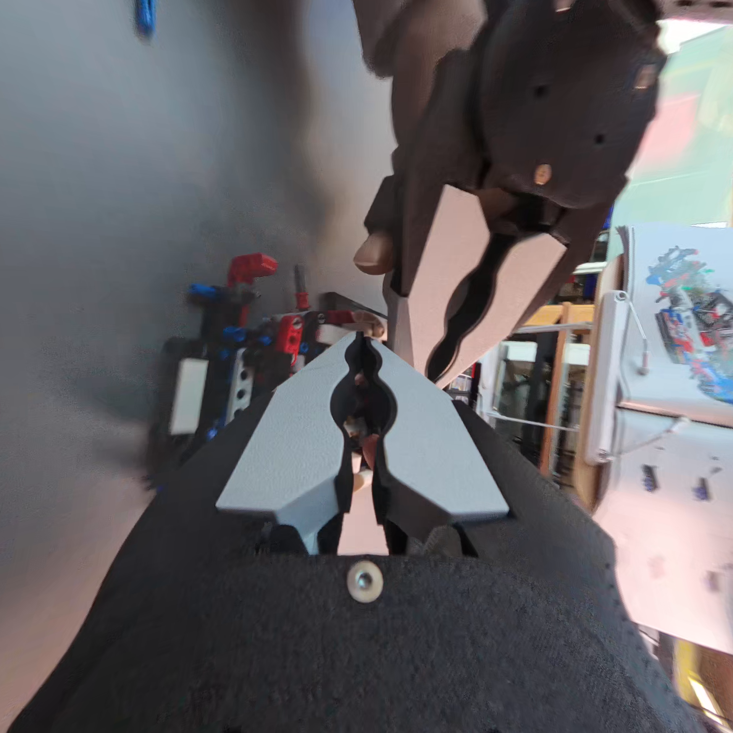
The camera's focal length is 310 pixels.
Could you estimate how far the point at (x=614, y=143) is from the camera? About 10.8cm.
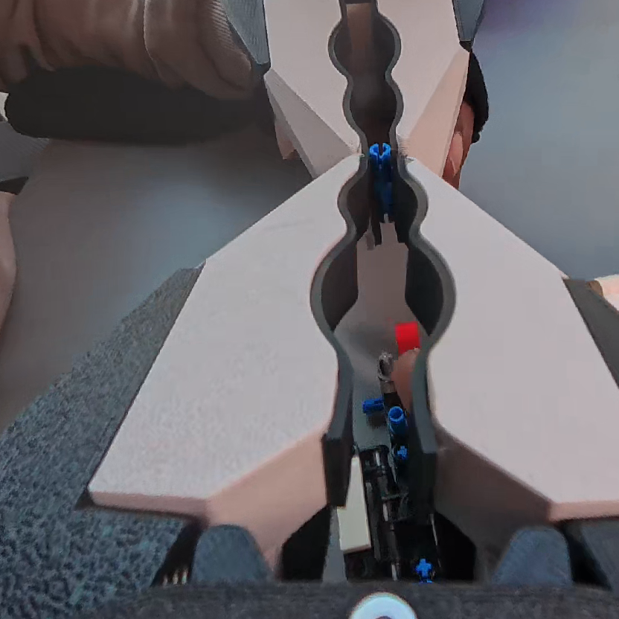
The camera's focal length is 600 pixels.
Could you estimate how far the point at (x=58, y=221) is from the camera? About 33.2cm.
